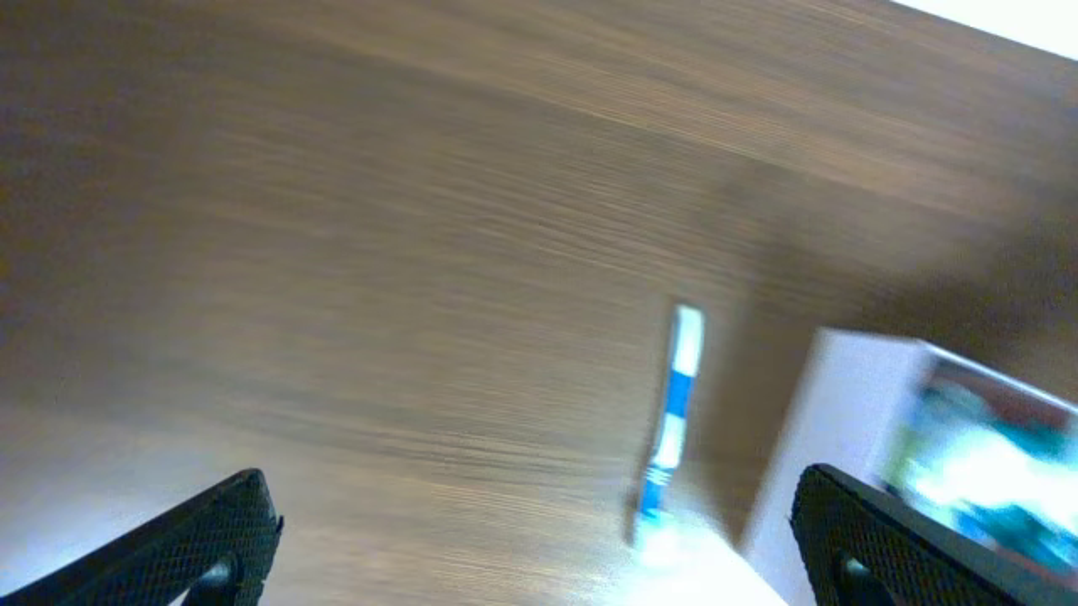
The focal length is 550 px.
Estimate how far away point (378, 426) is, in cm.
37.8
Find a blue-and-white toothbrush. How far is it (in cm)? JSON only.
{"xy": [652, 531], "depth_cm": 40.4}
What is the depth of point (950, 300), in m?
0.440
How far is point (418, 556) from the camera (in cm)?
38.5
